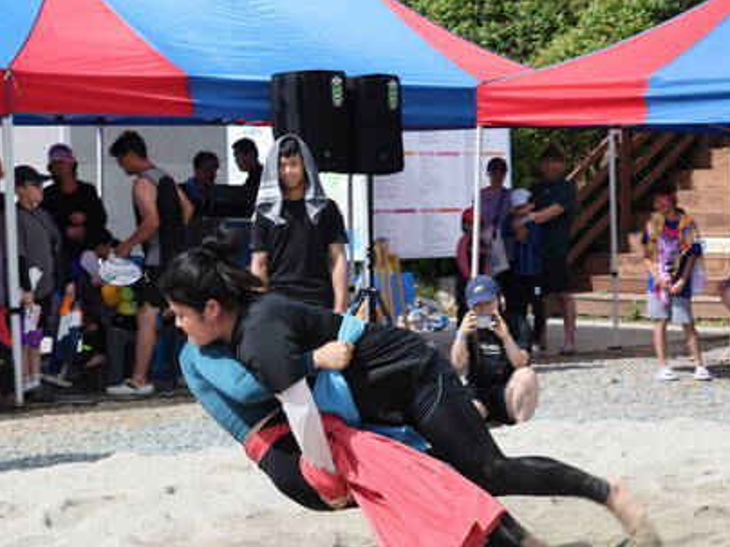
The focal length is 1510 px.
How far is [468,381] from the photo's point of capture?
7678 mm

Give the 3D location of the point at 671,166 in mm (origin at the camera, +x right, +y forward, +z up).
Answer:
(3704, 18195, 1294)

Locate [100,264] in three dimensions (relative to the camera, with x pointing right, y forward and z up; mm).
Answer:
(-1960, 11416, 64)

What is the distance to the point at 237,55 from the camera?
38.4ft

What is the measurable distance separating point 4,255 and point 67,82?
1.26 metres

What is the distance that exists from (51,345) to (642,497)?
6.79 meters

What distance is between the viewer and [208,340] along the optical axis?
4.69 m

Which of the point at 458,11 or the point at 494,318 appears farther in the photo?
the point at 458,11

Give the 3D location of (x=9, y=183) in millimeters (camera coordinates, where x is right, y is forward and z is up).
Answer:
(-2366, 10334, 600)

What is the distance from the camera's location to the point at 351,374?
4818mm

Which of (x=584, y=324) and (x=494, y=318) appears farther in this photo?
(x=584, y=324)

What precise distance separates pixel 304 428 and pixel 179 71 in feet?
22.2

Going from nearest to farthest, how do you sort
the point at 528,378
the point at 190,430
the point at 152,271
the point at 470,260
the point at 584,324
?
the point at 528,378 < the point at 190,430 < the point at 152,271 < the point at 470,260 < the point at 584,324

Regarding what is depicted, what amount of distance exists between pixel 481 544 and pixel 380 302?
22.0 feet

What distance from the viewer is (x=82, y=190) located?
1206cm

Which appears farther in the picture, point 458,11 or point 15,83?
point 458,11

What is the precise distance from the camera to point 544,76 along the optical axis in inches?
419

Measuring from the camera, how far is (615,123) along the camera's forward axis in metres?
10.1

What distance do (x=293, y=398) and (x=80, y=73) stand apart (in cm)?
662

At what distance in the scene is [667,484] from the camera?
6.56 meters

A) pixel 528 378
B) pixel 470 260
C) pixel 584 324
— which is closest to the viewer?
pixel 528 378

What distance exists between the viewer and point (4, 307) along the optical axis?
34.4 ft

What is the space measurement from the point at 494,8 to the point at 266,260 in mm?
13987
